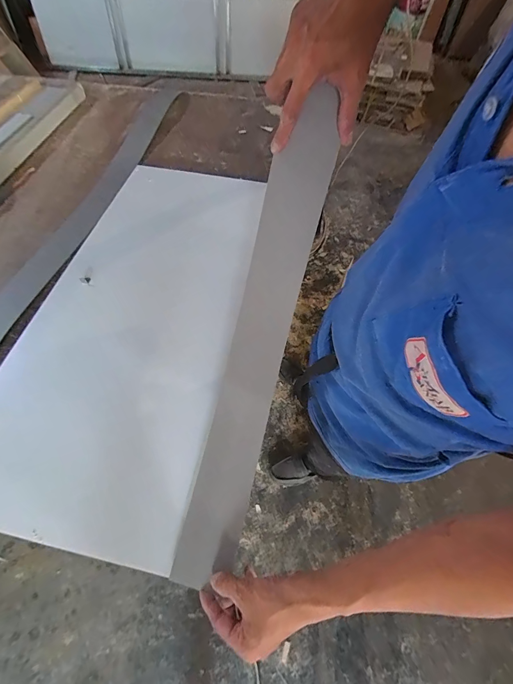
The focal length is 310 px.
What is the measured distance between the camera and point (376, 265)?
12.21 inches

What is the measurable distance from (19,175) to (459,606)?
125.4 centimetres

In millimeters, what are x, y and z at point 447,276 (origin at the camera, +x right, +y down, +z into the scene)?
(132, -45, 213)

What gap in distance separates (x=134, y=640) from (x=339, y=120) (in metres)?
1.405

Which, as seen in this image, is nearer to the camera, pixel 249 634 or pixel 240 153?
pixel 249 634

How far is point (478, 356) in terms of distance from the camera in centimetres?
19.1

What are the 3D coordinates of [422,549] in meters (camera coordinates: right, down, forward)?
(0.168, 0.210, 0.312)

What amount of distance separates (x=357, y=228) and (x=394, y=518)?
1129mm

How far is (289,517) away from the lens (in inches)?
44.97

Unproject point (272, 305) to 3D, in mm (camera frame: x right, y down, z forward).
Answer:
(25, -56, 471)

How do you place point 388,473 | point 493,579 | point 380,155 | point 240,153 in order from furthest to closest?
point 240,153 → point 388,473 → point 380,155 → point 493,579

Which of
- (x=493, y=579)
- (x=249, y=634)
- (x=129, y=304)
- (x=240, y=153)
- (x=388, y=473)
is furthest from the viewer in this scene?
(x=240, y=153)

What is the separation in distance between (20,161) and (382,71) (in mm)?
1039

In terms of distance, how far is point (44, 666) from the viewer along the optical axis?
0.915m

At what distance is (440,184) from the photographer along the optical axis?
22.2 cm

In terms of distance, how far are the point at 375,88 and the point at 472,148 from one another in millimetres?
206

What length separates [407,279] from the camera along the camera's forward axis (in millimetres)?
262

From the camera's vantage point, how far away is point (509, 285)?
0.562 ft

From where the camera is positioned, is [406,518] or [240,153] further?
[406,518]

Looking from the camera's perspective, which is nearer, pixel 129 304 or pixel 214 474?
pixel 214 474

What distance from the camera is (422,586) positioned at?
298mm

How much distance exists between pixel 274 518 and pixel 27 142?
147.4 centimetres

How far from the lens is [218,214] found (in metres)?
0.764
